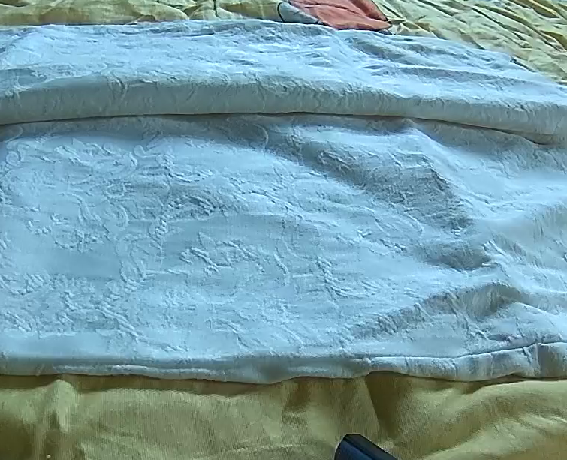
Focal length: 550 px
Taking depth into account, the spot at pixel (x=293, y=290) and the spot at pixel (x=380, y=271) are 3.3 centimetres apart.
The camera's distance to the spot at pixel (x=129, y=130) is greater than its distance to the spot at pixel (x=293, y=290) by 6.0 centimetres.
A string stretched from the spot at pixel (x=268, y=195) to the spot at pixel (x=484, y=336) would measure 9.4 centimetres.
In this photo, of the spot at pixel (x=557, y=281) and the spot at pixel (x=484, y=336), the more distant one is the spot at pixel (x=557, y=281).
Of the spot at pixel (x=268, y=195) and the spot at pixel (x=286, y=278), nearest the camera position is the spot at pixel (x=286, y=278).
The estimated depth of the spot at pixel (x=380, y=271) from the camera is 19.1 centimetres.
